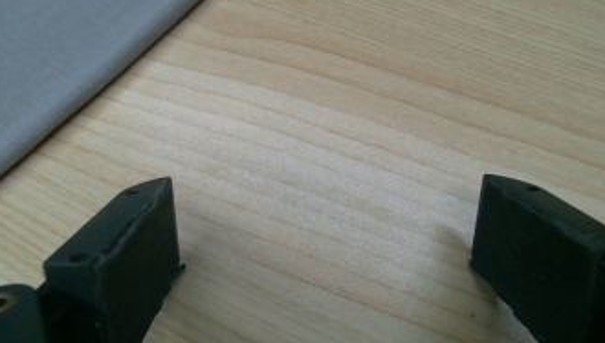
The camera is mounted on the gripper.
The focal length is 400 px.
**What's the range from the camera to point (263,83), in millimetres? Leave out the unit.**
137

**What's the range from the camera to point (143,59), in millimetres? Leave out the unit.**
144

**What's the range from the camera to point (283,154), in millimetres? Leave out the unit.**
125

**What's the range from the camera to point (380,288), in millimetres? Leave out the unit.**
107

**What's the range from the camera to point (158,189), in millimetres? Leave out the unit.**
81

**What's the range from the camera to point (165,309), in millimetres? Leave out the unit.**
104

